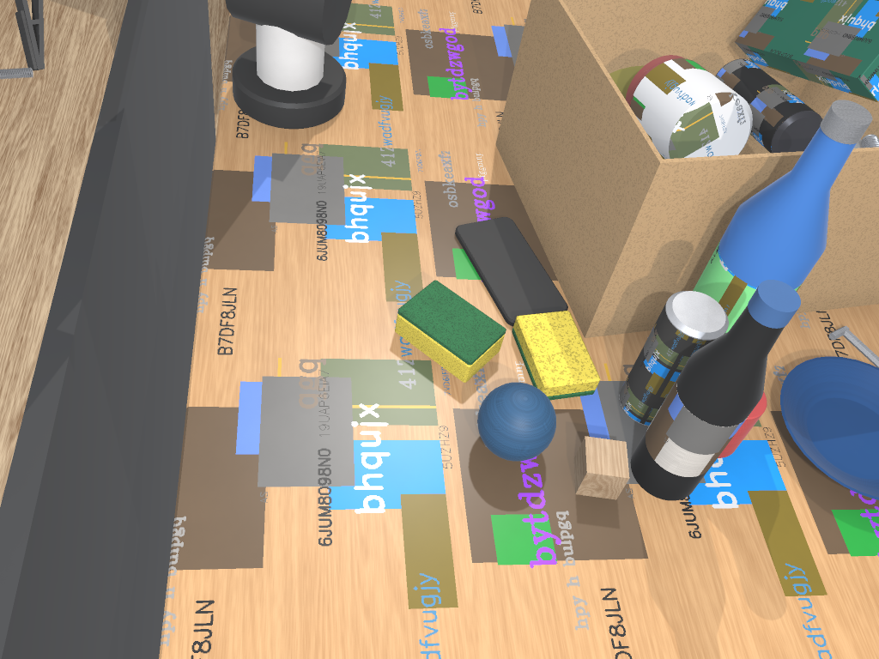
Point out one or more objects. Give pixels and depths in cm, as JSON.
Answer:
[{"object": "sponge", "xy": [555, 354], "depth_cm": 80.4}]

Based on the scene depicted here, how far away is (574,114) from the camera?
2.708ft

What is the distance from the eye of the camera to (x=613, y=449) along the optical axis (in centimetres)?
73.1

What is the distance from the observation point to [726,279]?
0.731 meters

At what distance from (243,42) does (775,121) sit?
647mm

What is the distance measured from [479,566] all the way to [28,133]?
73.60 inches

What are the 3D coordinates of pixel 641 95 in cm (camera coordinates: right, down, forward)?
(19.9, -23.0, 85.6)

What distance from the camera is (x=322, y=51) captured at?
97.9 centimetres

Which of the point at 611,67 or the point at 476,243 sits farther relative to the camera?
the point at 611,67

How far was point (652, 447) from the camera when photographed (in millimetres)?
722

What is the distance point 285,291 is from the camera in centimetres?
83.7

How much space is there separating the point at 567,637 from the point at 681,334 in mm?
253

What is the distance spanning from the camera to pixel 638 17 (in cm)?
94.0

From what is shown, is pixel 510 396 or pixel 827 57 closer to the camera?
pixel 510 396

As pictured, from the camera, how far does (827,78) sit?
866mm

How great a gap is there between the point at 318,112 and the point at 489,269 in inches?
11.19

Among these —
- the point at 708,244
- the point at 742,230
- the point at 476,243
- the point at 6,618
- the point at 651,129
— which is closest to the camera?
the point at 6,618

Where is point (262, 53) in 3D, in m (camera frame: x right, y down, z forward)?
(-0.196, -0.305, 0.962)
